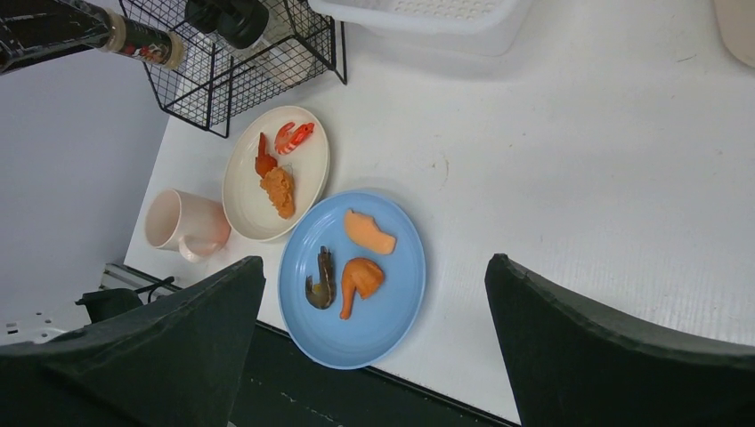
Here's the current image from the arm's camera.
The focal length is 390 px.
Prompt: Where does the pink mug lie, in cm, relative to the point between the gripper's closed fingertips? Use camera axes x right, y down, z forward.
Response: (-25.7, -0.4, 36.9)

